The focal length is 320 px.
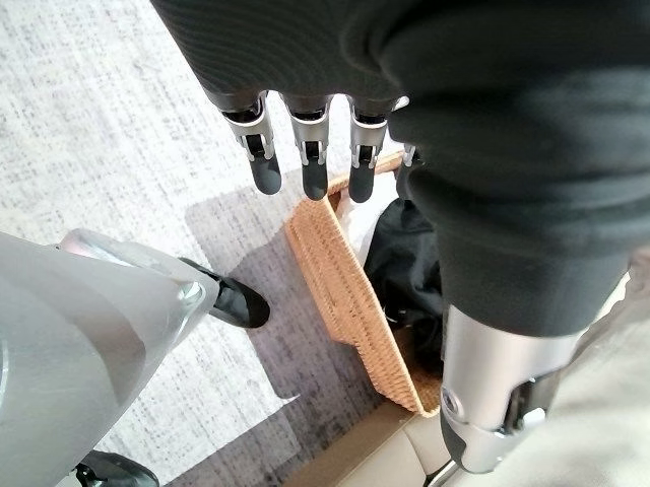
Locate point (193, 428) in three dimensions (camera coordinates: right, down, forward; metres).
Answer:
(-0.237, 0.285, 0.541)

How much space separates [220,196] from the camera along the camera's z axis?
604 mm

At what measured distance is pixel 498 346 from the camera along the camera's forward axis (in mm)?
73

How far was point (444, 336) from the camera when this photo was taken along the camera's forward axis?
90 millimetres

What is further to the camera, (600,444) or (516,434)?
(600,444)

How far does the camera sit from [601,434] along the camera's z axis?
477 mm

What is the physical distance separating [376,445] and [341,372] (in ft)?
0.695

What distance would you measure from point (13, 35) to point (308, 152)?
675 mm

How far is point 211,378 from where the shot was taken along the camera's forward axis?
1.840 ft

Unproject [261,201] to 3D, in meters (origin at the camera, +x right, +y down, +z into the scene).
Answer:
(-0.143, -0.118, 0.636)

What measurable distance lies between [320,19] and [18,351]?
159mm

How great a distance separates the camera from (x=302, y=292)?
65.0 centimetres

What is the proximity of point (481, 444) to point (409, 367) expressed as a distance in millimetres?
529

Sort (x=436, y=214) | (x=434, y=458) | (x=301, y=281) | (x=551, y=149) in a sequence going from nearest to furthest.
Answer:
(x=551, y=149)
(x=436, y=214)
(x=434, y=458)
(x=301, y=281)

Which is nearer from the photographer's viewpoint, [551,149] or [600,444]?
[551,149]

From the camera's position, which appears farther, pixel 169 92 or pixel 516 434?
pixel 169 92

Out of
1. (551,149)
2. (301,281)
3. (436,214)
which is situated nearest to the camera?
(551,149)

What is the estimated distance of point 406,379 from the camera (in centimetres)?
46.4

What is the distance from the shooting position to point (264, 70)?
0.080 metres

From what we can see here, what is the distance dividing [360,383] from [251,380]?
0.766 feet

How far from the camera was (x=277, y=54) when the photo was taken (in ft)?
0.233

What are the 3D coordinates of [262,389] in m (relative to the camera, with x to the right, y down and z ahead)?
(-0.132, 0.240, 0.595)

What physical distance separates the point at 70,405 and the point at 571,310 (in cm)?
19.9
